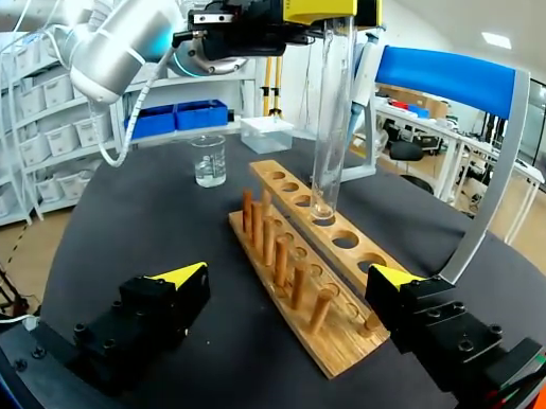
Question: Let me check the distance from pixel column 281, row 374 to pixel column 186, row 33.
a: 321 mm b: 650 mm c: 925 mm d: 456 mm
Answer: a: 321 mm

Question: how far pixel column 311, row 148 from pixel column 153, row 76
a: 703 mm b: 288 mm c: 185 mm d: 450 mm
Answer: d: 450 mm

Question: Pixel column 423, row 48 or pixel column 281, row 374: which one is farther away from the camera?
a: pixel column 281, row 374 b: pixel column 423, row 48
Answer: b: pixel column 423, row 48

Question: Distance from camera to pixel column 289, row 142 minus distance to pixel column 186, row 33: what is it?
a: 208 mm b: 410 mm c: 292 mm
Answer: b: 410 mm

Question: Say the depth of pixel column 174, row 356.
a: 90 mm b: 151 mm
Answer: b: 151 mm

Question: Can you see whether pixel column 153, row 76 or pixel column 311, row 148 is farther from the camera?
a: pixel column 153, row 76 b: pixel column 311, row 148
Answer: b: pixel column 311, row 148

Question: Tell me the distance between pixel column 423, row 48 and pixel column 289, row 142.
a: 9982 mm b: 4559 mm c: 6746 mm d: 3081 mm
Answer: b: 4559 mm

